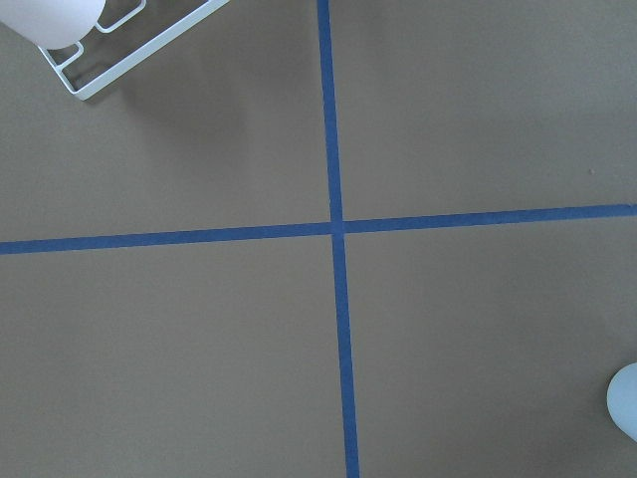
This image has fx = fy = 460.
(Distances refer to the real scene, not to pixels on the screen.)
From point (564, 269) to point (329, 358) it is 20 cm.
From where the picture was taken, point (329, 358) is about 36 cm away.
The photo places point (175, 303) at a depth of 37 cm.
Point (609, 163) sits 37 cm from the camera.
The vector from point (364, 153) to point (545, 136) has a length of 15 cm.
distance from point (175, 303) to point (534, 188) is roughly 30 cm
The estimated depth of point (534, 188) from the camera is 37 cm.
